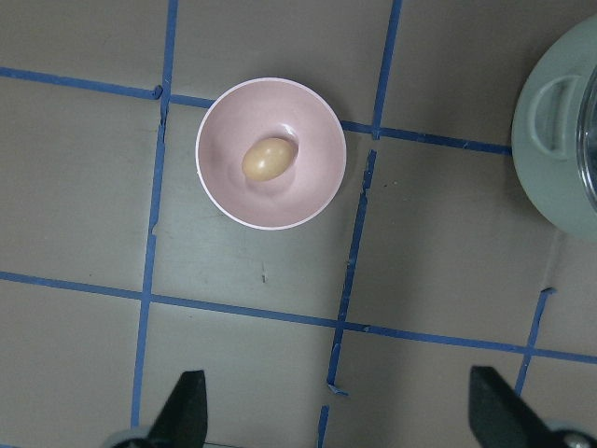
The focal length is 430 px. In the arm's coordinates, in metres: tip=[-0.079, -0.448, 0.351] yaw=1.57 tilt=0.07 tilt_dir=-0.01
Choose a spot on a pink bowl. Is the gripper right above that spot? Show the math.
Pink bowl: at (262, 107)
Going straight down, the gripper lands at: (311, 220)
Offset right in the image ≈ -0.052 m
Offset up in the image ≈ 0.127 m
Image right, in the arm's axes = (cos(yaw), sin(yaw)) = (cos(1.57), sin(1.57)) = (0.001, 1.000)
Image up, in the arm's axes = (-sin(yaw), cos(yaw)) = (-1.000, 0.001)
Move = offset right × image right + offset up × image up = -0.052 × (0.001, 1.000) + 0.127 × (-1.000, 0.001) = (-0.127, -0.052) m
New position = tip + move = (-0.079, -0.448) + (-0.127, -0.052) = (-0.206, -0.500) m
Length of the move = √((-0.127)² + (-0.052)²) = 0.137 m
Lined up (within 0.02 m)? 0.137 ≥ 0.02, so no
